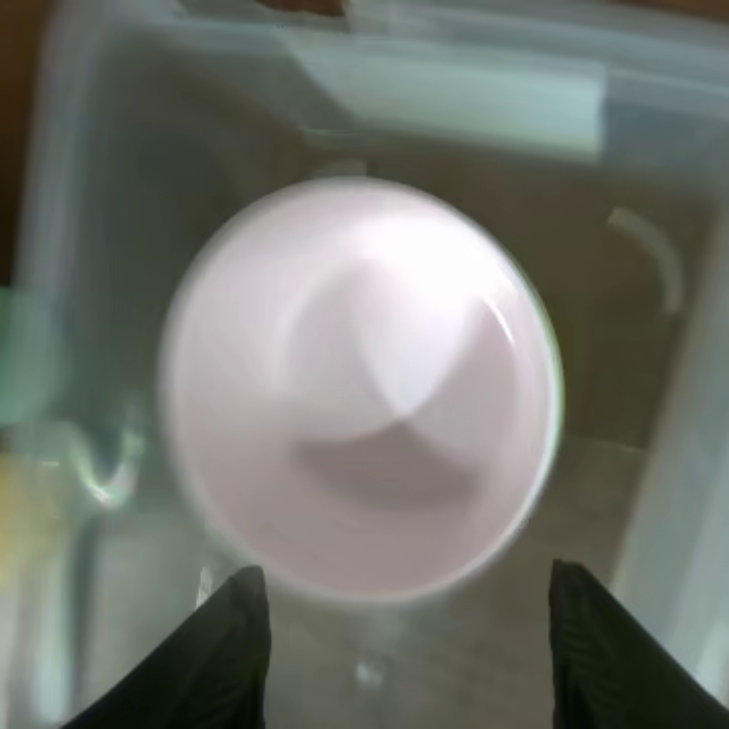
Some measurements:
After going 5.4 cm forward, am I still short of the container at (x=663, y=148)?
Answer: yes
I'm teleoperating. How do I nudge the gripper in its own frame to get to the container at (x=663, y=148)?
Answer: right: 7.1 cm, then up: 5.1 cm, then forward: 11.0 cm
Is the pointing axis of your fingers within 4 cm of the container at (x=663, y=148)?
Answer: no
